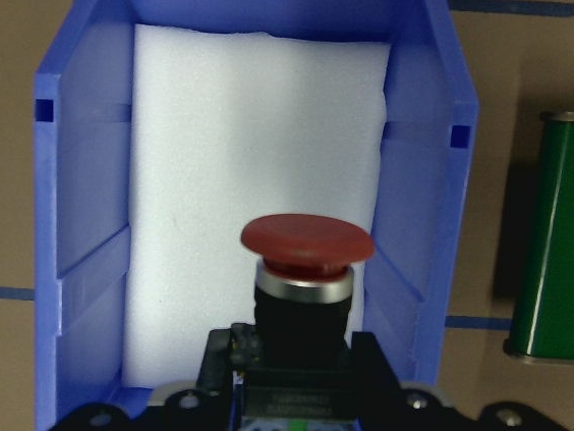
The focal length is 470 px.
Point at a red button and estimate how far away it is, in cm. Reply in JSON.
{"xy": [300, 245], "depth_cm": 12.9}
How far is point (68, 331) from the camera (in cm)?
24.9
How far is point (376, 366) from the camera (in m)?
0.131
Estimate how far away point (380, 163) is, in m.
0.322
